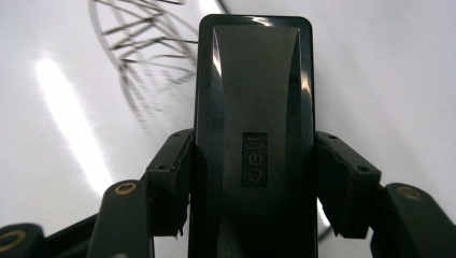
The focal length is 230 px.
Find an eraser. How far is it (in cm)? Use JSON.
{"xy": [253, 134], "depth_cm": 7.8}
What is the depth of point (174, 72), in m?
0.122
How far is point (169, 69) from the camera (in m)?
0.122
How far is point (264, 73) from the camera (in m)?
0.079
